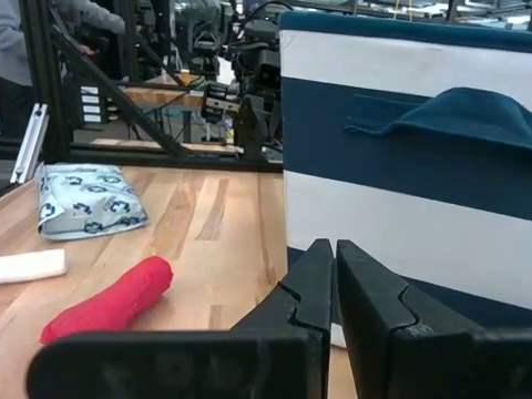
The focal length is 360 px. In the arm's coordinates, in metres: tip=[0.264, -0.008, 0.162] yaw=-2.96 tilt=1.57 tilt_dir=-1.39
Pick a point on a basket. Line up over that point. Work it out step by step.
Basket: pixel (453, 166)
Spot straight below the gripper: below the image
Error right in the image ≈ 0.080 m
Error up in the image ≈ 0.122 m
Image right, in the arm's axes = (cos(yaw), sin(yaw)) = (cos(-2.96), sin(-2.96)) = (-0.984, -0.181)
Image up, in the arm's axes = (-sin(yaw), cos(yaw)) = (0.181, -0.984)
Move = error right · image right + error up · image up = 0.080 · (-0.984, -0.181) + 0.122 · (0.181, -0.984) = (-0.057, -0.135) m
Goal = tip + move = (0.264, -0.008) + (-0.057, -0.135) = (0.207, -0.143) m
Length of the move = √((-0.057)² + (-0.135)²) = 0.147 m
Lined up before moving (within 0.02 m)? 0.147 ≥ 0.02, so no
